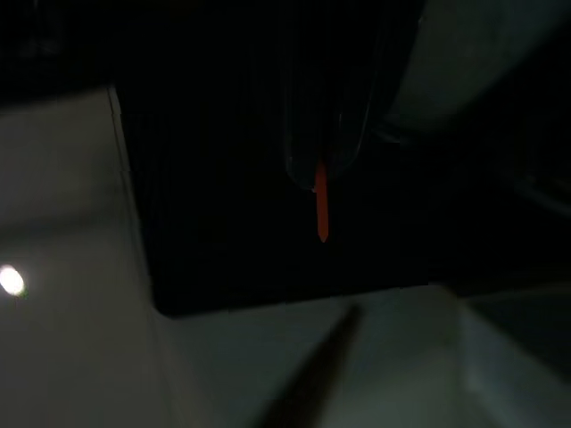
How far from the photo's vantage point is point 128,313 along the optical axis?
71.2 centimetres

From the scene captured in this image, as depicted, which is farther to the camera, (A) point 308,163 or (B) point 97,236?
(B) point 97,236

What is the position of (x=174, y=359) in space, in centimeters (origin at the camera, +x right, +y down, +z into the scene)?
(-22.7, 28.0, 71.2)

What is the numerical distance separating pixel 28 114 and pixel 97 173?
197mm

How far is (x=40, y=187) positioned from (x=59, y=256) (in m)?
0.148

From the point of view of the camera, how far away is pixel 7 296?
741mm

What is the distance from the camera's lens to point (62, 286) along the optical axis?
727 millimetres

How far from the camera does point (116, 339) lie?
71.9cm

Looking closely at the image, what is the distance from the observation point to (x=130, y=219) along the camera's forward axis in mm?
697

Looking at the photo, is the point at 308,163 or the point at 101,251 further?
the point at 101,251

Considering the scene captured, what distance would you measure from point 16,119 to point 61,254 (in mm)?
294

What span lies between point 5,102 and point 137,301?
49.5 cm

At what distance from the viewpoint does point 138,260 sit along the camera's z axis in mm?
701

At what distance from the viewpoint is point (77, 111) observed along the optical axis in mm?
699

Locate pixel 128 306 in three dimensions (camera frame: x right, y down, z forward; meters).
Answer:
(-0.319, 0.171, 0.710)

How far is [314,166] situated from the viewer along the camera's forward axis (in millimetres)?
90
